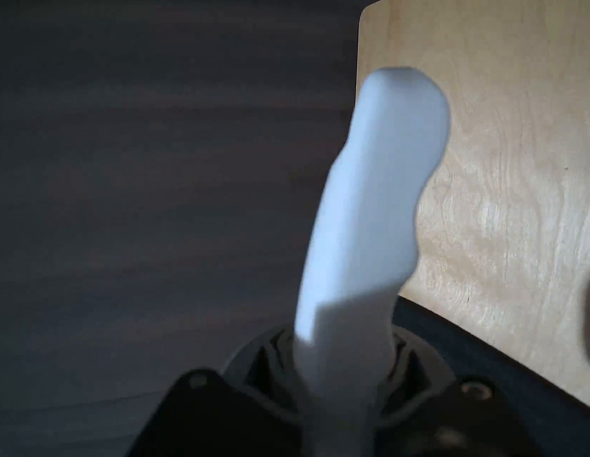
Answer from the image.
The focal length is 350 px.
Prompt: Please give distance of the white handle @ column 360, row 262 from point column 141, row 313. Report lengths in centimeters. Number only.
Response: 117.7

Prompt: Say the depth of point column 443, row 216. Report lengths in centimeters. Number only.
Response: 31.1

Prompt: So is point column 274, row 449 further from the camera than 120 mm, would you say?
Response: No

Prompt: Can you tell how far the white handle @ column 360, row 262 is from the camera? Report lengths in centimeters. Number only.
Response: 8.1

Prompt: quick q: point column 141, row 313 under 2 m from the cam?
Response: Yes

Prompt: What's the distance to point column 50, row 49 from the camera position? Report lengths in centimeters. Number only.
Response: 76.2

